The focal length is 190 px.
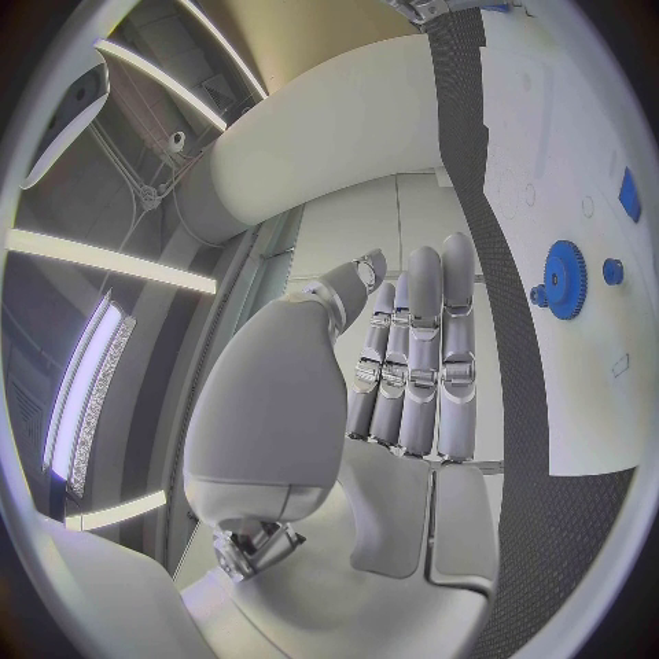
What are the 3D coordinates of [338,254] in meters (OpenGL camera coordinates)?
(0.044, 0.449, -1.325)

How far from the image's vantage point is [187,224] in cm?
142.9

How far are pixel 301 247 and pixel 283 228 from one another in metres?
0.912

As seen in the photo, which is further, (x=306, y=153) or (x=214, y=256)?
(x=214, y=256)

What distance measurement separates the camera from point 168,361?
146.9 centimetres

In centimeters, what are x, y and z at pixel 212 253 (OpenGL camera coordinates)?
(-146.5, 76.0, -192.9)

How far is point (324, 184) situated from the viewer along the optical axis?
3.904ft

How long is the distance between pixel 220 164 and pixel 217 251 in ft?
3.697

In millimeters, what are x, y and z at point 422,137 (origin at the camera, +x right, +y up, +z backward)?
(546, 942, -829)

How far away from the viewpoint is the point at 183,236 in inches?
56.53

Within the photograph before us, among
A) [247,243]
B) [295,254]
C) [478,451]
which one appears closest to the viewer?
[478,451]

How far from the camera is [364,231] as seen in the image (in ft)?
4.293

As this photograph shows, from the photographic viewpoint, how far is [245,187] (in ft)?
3.926

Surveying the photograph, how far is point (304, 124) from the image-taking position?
85.9 cm

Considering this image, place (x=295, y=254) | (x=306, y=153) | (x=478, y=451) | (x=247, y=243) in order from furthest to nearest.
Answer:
(x=247, y=243), (x=295, y=254), (x=306, y=153), (x=478, y=451)

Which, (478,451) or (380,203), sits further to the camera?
(380,203)

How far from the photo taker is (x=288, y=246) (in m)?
2.023

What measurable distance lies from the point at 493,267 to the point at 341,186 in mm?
1204

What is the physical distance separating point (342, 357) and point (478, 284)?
84.6 centimetres

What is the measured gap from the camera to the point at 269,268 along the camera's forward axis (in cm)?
205.2

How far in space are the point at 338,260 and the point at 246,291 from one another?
125.2cm

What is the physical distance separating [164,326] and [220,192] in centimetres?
118.1

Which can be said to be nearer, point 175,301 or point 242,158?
point 242,158
